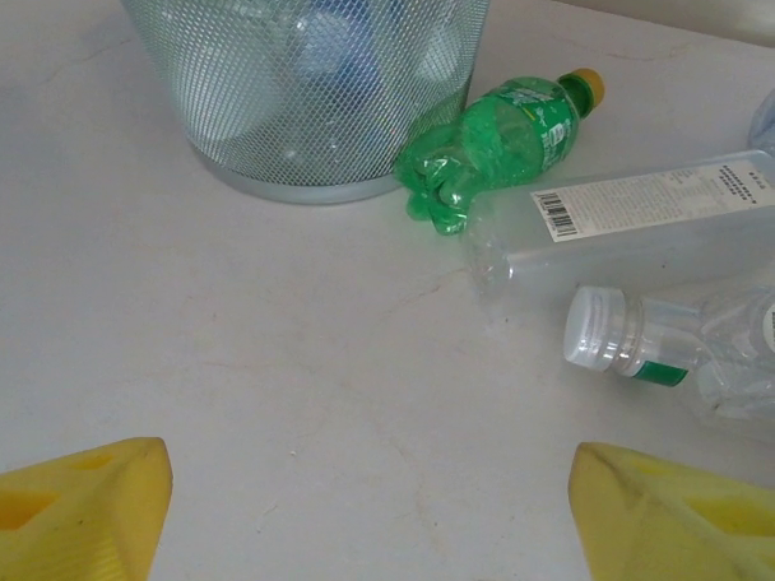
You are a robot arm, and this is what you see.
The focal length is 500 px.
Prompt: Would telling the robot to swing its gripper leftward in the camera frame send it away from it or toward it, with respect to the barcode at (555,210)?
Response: Away from it.

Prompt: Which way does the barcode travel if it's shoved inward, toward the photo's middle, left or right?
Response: Left.

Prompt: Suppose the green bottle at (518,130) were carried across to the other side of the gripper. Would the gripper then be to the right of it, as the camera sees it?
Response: Yes.

